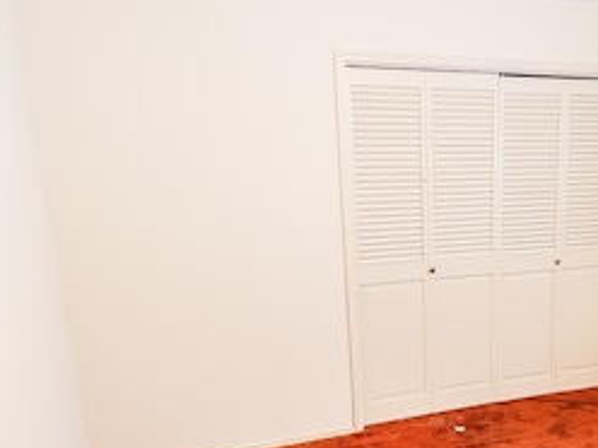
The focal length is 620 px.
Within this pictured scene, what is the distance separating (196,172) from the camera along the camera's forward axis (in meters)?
3.17

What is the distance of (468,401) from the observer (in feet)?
11.7

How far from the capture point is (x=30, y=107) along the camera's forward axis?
9.89 ft

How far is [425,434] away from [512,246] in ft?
4.03

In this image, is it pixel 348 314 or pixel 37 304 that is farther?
pixel 348 314

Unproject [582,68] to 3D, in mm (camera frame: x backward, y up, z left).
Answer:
(-3517, 899, -1654)

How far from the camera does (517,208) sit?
3548 mm

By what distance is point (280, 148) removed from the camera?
127 inches

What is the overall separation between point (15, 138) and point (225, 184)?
0.88 m

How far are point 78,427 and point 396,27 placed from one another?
2422 millimetres

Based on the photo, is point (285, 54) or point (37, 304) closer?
point (37, 304)

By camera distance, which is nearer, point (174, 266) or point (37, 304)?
point (37, 304)

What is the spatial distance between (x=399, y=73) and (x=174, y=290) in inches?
61.8

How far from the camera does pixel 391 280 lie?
342 cm

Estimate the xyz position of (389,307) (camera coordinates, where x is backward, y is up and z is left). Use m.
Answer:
(-3.44, -0.47, -0.52)

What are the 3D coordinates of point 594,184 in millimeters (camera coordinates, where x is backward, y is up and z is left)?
(-3632, 260, -1834)

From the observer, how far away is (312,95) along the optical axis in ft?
10.7

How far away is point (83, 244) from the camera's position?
122 inches

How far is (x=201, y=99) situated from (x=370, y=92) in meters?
0.82

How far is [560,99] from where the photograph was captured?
11.6ft

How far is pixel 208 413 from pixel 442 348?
4.41ft
